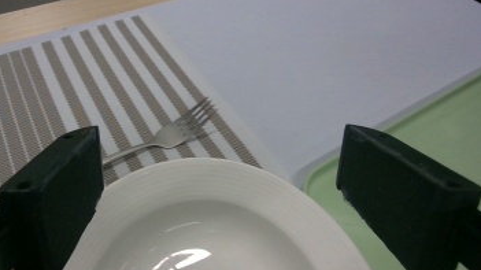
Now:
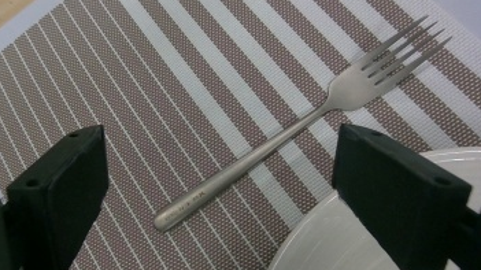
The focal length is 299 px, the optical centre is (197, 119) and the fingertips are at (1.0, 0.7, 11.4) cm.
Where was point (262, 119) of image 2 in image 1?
[108, 146]
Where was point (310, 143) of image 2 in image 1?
[136, 165]
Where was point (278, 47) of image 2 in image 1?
[132, 107]
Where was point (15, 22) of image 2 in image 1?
out of view
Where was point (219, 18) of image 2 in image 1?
[100, 85]
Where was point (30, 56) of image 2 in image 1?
out of view
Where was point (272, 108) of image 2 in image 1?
[117, 140]
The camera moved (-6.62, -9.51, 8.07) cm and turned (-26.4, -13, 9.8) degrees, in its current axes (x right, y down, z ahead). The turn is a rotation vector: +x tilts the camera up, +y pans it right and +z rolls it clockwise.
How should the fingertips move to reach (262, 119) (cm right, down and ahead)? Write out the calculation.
In image 1: (108, 146)
Lens distortion: small
Corrected for the turn = (108, 146) rotated by (26.4, 13, -9.8) degrees = (170, 14)
Parallax in y = 14 − 119 = -105 px
Pixels from centre = 14 − 119 = -105 px
Depth = (focal length × move down − pixels from centre × move ahead) / parallax = (299 × (-9.51) − (-105) × 8.07) / (-105) = (-2843.49 − (-847.35)) / (-105) = -1996.14 / (-105) = 19.0 cm
Right of the camera = (x − centre x) × depth / focal length = (262 − 197) × 19.0 / 299 = 4.1 cm
Down from the camera = (y − centre y) × depth / focal length = (119 − 119) × 19.0 / 299 = 0.0 cm
Offset = (right, down, depth) − fingertips = (4.1, 0.0, 19.0) − (1.0, 0.7, 11.4) = (3.1, -0.7, 7.6) cm
Between the fingers? no
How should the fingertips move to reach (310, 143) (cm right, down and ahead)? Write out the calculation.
In image 1: (136, 165)
Lens distortion: small
Corrected for the turn = (136, 165) rotated by (26.4, 13, -9.8) degrees = (201, 28)
Parallax in y = 28 − 143 = -115 px
Pixels from centre = 28 − 119 = -91 px
Depth = (focal length × move down − pixels from centre × move ahead) / parallax = (299 × (-9.51) − (-91) × 8.07) / (-115) = (-2843.49 − (-734.37)) / (-115) = -2109.12 / (-115) = 18.3 cm
Right of the camera = (x − centre x) × depth / focal length = (310 − 197) × 18.3 / 299 = 6.9 cm
Down from the camera = (y − centre y) × depth / focal length = (143 − 119) × 18.3 / 299 = 1.5 cm
Offset = (right, down, depth) − fingertips = (6.9, 1.5, 18.3) − (1.0, 0.7, 11.4) = (5.9, 0.8, 6.9) cm
Between the fingers? no
